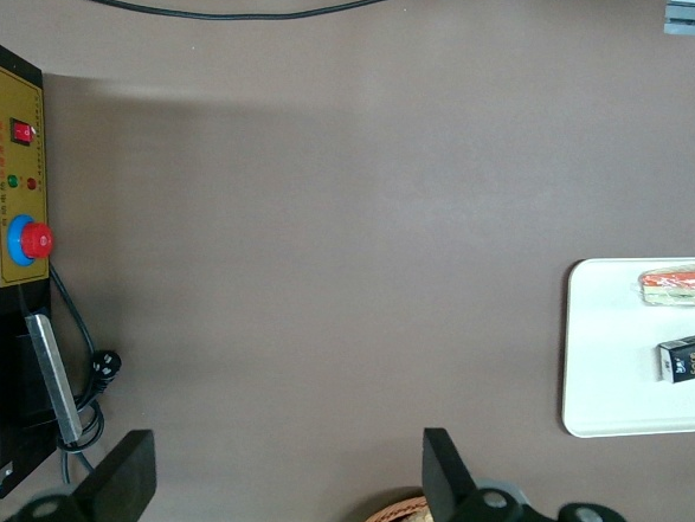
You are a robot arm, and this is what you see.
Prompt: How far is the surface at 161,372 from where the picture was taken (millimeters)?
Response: 586 mm

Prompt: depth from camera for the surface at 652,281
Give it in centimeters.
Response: 63.7 cm

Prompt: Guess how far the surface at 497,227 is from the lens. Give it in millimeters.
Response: 620 mm

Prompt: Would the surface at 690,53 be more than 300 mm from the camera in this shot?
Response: yes

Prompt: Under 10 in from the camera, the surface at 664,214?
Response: no

